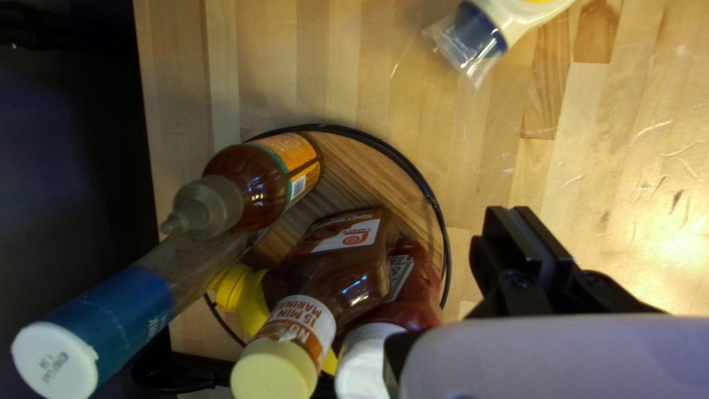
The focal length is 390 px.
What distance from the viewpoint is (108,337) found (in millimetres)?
177

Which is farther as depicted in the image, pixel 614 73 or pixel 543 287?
pixel 614 73

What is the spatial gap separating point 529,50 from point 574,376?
304 millimetres

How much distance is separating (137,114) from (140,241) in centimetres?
19.2

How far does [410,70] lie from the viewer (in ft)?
1.081

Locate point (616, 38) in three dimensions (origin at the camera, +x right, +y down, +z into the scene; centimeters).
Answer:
(20.2, -12.9, 29.7)

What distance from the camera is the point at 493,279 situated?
0.126 meters

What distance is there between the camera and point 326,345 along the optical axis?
19.3 cm

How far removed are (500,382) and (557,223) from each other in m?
0.318

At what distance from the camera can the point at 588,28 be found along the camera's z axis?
0.298m

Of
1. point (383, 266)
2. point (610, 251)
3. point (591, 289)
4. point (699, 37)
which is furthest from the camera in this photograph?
point (610, 251)

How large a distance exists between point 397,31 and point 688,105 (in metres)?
0.235

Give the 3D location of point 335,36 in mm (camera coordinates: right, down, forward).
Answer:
(-15, -146, 333)

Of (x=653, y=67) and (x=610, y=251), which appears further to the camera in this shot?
(x=610, y=251)

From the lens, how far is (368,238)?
0.273m

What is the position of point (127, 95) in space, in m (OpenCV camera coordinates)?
(-0.323, -0.161, 0.557)

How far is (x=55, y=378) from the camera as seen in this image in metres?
0.171

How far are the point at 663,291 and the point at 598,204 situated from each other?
103mm

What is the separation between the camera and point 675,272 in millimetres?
338

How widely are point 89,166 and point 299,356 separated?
478 mm

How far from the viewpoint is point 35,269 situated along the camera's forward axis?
44.5 centimetres

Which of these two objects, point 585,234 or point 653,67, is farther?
point 585,234

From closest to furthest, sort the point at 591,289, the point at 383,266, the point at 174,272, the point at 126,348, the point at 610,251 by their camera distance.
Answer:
1. the point at 591,289
2. the point at 126,348
3. the point at 174,272
4. the point at 383,266
5. the point at 610,251
